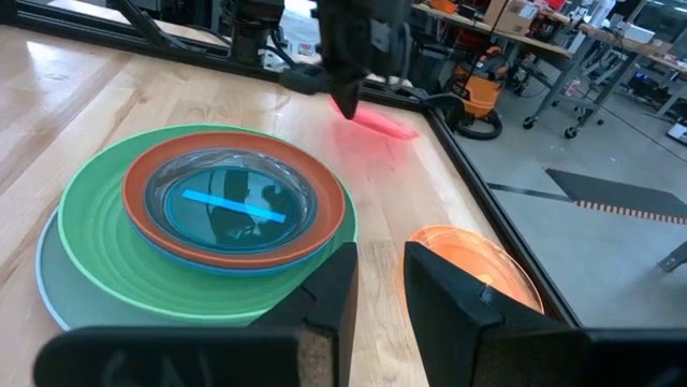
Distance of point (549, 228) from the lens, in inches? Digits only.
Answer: 84.6
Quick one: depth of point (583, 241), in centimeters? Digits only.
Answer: 213.8
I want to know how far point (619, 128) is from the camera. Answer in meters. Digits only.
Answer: 4.175
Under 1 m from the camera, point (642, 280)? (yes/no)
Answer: no
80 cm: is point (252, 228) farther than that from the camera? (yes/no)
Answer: no
